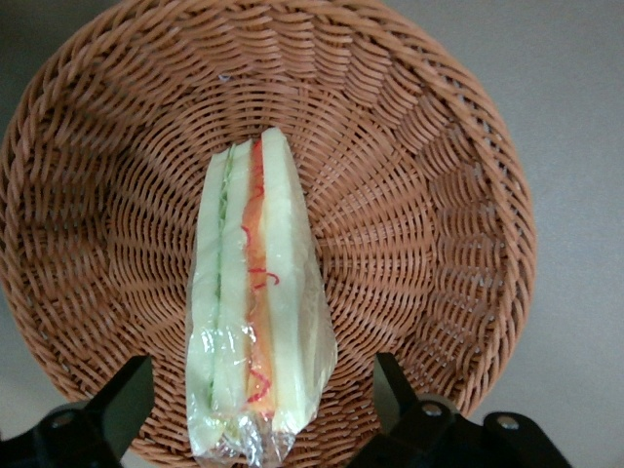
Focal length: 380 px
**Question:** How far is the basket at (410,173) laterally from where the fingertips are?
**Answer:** Right by 6.9 centimeters.

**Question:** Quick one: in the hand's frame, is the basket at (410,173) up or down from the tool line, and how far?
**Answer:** Up by 8.0 centimeters.

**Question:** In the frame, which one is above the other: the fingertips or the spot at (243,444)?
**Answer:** The fingertips.

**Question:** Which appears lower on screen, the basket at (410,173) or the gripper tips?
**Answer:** The gripper tips.

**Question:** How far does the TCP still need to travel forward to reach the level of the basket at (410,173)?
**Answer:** 7.3 centimeters.

